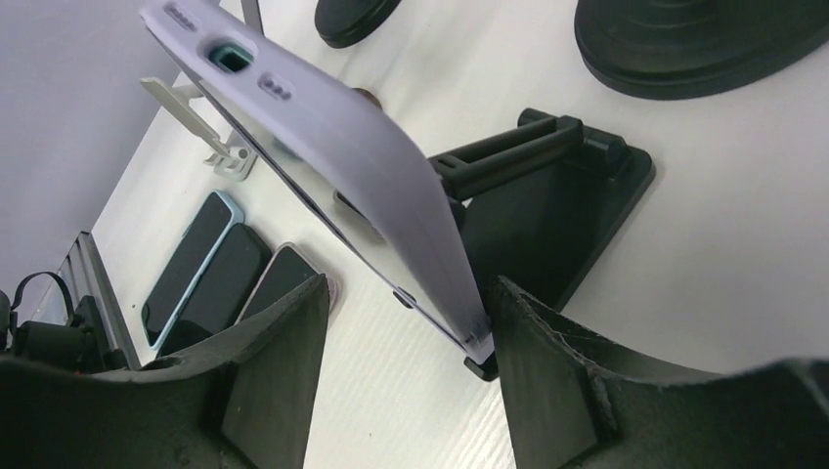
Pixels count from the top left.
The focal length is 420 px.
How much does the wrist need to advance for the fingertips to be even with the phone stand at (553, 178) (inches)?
2.6 inches in the pointing direction.
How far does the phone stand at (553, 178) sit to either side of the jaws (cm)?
Just about 6.8 centimetres right.
